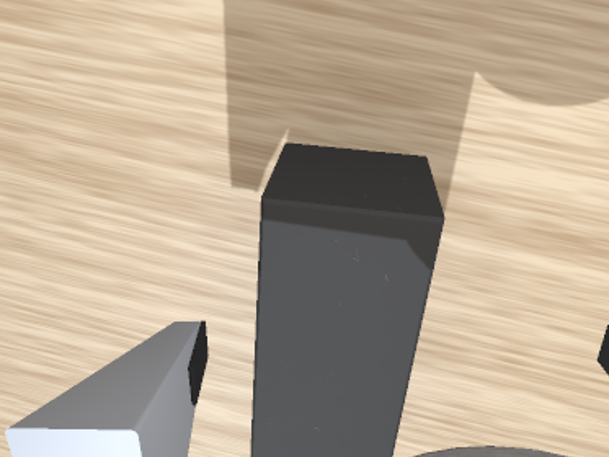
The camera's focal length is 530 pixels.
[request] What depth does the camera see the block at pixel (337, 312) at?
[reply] Approx. 0.126 meters
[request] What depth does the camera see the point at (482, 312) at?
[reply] Approx. 0.169 meters
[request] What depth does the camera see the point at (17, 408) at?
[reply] Approx. 0.214 meters
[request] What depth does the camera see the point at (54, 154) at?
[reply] Approx. 0.160 meters
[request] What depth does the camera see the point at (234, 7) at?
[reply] Approx. 0.136 meters
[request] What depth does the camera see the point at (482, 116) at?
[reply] Approx. 0.142 meters
